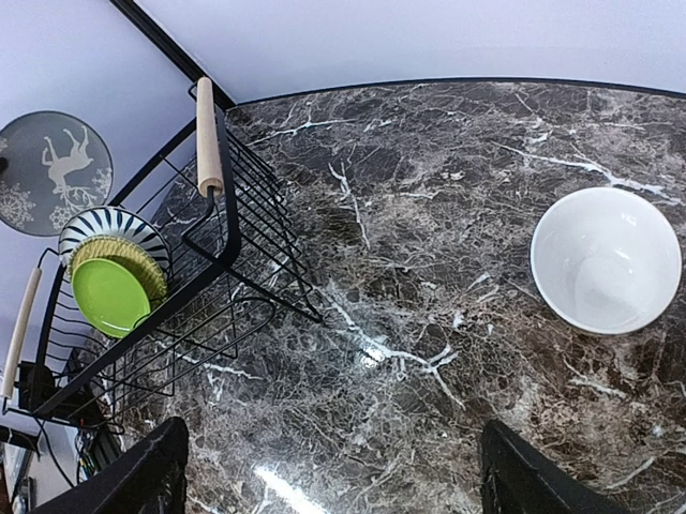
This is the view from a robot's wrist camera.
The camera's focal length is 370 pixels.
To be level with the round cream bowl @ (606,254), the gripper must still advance 161 millimeters.
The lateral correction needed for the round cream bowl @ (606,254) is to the right.
